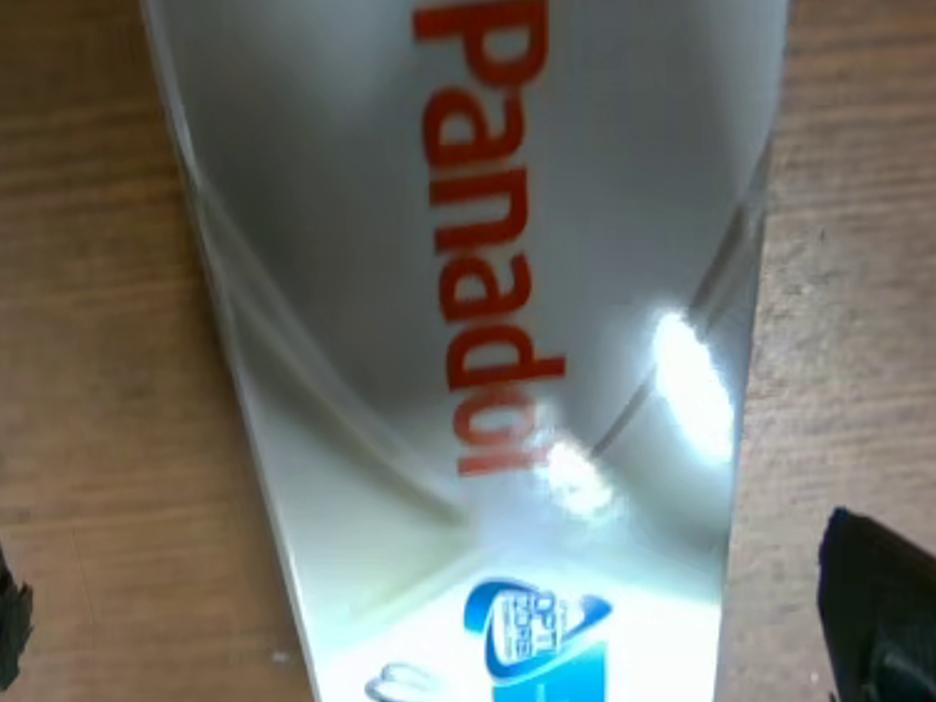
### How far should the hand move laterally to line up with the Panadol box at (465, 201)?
0.7 cm to the right to line up with the Panadol box at (465, 201).

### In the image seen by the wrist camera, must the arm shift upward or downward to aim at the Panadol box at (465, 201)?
Nudge it up.

